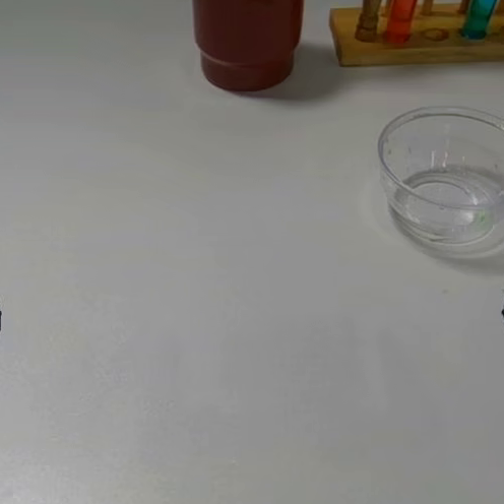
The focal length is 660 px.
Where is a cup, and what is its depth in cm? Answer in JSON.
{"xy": [237, 54], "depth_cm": 44.8}
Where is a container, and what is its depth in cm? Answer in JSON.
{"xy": [463, 168], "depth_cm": 40.8}
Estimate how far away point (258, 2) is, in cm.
41.9
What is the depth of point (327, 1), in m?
0.538
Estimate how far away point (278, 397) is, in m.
0.319
